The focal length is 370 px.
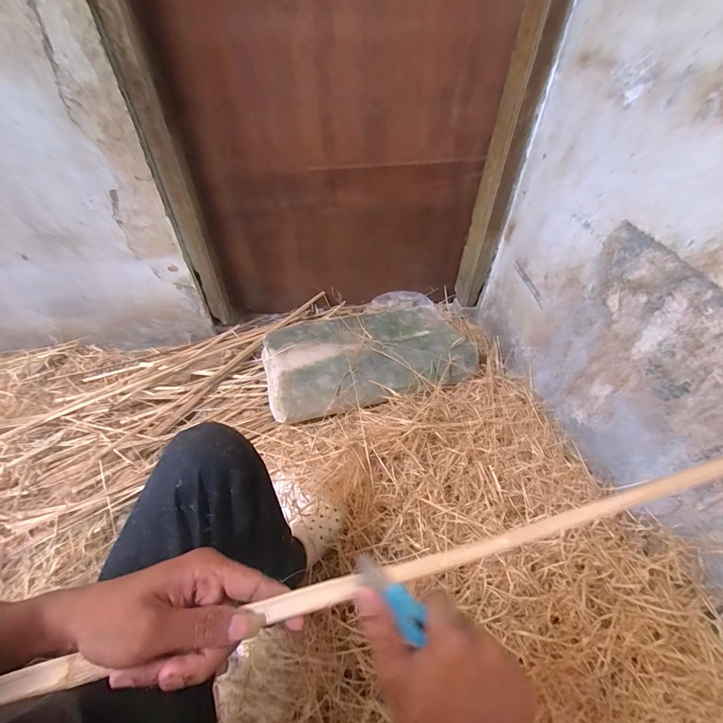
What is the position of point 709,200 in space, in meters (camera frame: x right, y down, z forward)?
(0.495, -0.229, 0.525)

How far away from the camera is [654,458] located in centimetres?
64.5

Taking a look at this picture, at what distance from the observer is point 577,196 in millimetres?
798

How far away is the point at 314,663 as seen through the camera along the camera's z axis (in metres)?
0.656

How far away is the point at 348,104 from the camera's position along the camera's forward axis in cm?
101.6

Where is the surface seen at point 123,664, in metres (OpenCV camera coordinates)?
(-0.143, 0.181, 0.221)

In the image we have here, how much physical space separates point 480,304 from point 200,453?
1092 millimetres

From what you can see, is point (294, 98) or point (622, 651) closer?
point (622, 651)

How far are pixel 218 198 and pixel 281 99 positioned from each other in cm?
33.2

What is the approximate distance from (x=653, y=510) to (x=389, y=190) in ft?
3.417

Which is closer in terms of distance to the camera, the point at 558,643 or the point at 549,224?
the point at 558,643

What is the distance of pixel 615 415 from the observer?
730 mm

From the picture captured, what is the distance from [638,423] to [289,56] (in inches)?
45.21

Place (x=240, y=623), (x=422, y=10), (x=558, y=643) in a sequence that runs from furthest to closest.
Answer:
(x=422, y=10), (x=558, y=643), (x=240, y=623)

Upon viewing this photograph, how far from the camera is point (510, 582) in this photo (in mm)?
613

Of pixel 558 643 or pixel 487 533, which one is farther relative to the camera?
pixel 487 533

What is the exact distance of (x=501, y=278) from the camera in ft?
3.819

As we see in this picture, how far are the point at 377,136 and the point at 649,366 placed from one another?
913 millimetres

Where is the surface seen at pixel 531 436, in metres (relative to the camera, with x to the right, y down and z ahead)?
(0.410, 0.182, 0.889)

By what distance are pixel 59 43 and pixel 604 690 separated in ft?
4.511

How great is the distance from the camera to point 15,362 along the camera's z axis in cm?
115.6

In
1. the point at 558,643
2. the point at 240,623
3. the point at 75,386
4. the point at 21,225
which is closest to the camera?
the point at 240,623

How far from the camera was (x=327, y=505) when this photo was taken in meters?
0.830
